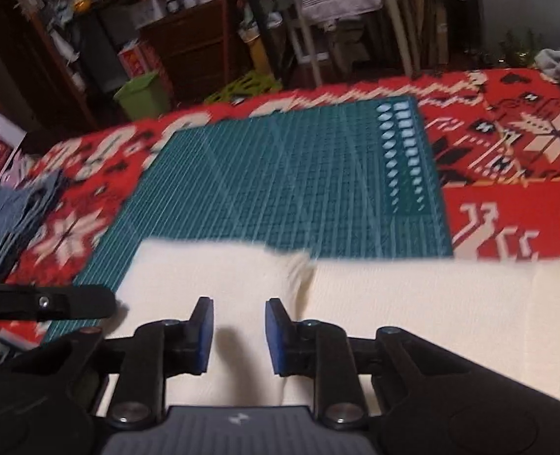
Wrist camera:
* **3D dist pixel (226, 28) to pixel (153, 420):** 172 cm.
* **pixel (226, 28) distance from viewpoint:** 148 cm.
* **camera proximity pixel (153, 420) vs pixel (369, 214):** Pixel (153, 420).
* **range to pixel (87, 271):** 29 cm.
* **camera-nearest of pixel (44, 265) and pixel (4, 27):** Pixel (44, 265).
